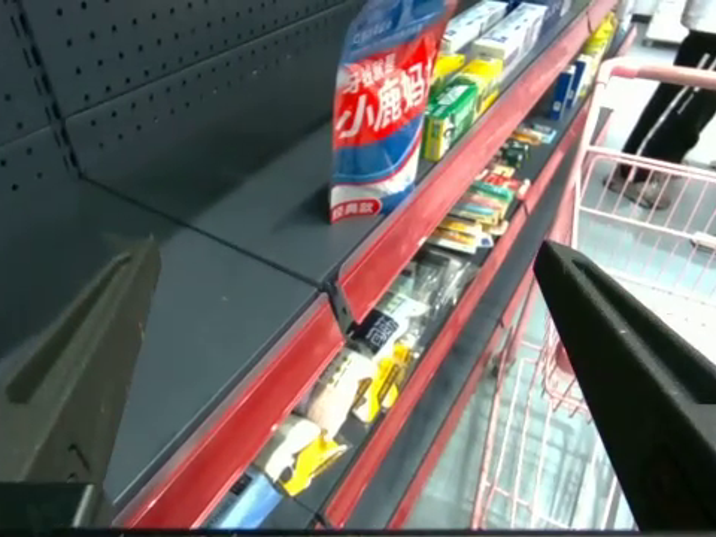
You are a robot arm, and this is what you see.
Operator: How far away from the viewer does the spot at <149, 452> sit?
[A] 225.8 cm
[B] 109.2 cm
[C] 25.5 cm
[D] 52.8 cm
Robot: [C]
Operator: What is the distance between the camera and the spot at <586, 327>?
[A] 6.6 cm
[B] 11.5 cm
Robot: [B]
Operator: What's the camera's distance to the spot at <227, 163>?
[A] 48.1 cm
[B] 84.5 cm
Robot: [A]
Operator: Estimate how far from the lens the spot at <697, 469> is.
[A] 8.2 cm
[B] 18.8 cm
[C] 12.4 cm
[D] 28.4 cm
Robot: [A]
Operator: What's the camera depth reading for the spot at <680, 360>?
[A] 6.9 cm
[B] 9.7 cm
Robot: [B]
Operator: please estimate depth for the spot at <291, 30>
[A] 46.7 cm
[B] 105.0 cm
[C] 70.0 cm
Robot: [C]
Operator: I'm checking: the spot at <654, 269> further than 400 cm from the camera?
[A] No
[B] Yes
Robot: [A]
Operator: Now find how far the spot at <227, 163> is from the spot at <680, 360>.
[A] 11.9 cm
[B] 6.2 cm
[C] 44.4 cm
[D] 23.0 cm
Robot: [C]
